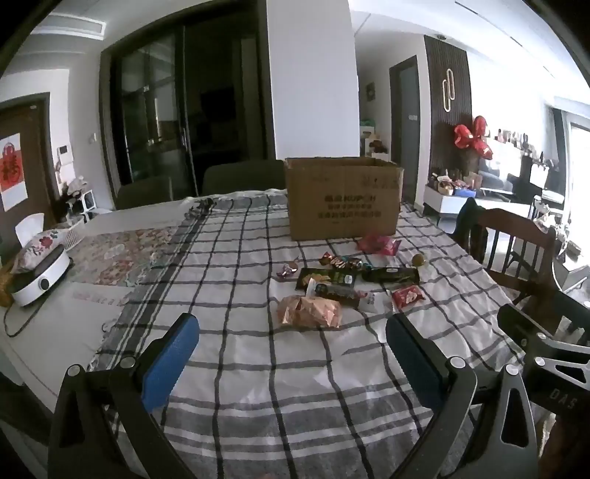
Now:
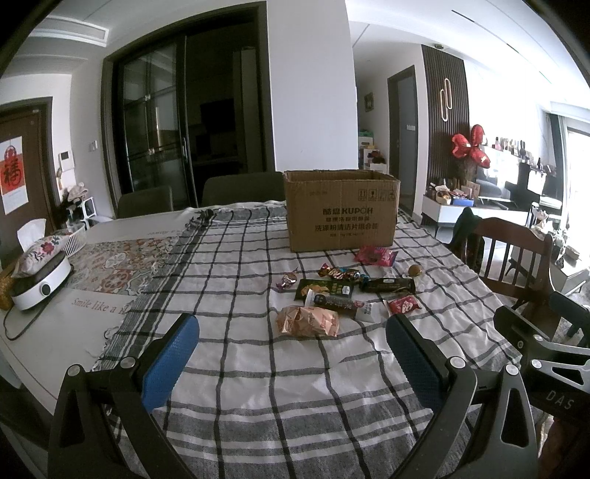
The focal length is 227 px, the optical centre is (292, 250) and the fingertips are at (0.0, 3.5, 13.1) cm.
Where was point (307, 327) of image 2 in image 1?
[309, 318]
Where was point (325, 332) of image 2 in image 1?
[327, 323]
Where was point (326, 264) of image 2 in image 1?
[327, 252]
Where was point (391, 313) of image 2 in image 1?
[395, 303]
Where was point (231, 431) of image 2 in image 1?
[230, 426]
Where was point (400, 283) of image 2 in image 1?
[404, 272]
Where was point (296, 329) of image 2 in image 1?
[297, 320]
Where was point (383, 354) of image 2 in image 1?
[387, 346]
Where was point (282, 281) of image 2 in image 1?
[283, 270]
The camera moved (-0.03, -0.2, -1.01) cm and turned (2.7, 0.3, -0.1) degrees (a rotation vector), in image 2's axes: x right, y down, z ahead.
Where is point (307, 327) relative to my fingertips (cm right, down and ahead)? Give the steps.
Match in image 1: (309, 318)
Lens distortion: small
Corrected for the turn = (309, 318) rotated by (-2.7, -0.3, 0.1) degrees = (308, 330)
Disparity in y = 330 - 327 = 3 px, too small to triangulate
Depth by eye ≈ 25.5 cm
Right of the camera ≈ 1.8 cm
Down from the camera ≈ 9.0 cm
From the fingertips = (right, down, depth) - fingertips = (1.8, 9.0, 25.5) - (0.0, 3.5, 13.1) = (1.8, 5.5, 12.4) cm
Is that point where the fingertips would close? no
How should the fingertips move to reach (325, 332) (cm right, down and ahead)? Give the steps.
Match in image 1: (327, 323)
Lens distortion: small
Corrected for the turn = (327, 323) rotated by (-2.7, -0.3, 0.1) degrees = (326, 335)
Disparity in y = 335 - 332 = 3 px, too small to triangulate
Depth by eye ≈ 24.2 cm
Right of the camera ≈ 3.7 cm
Down from the camera ≈ 9.2 cm
From the fingertips = (right, down, depth) - fingertips = (3.7, 9.2, 24.2) - (0.0, 3.5, 13.1) = (3.7, 5.7, 11.1) cm
Is that point where the fingertips would close? no
